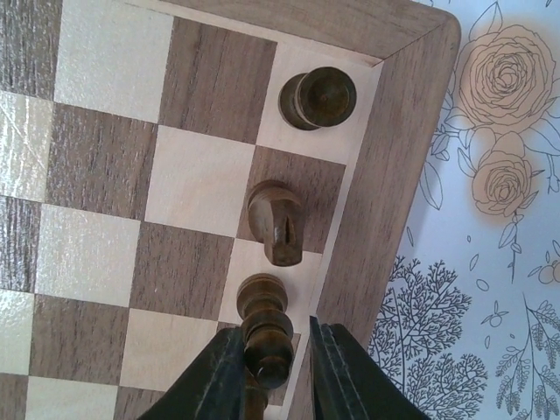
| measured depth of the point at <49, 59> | 105 millimeters |
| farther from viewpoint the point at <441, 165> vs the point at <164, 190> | The point at <441, 165> |
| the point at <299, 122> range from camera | 110 millimeters |
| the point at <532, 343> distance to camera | 173 millimeters |
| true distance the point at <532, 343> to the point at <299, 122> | 155 millimeters |
